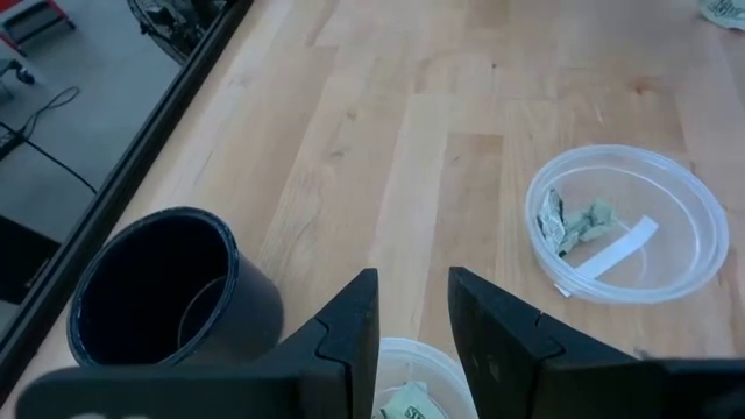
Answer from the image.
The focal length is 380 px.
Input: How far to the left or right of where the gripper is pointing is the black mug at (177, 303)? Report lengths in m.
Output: Looks like 0.160 m left.
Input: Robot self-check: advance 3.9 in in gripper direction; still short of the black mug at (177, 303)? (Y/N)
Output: Y.
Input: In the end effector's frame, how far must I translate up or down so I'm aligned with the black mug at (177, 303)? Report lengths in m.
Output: Move 0.104 m down.
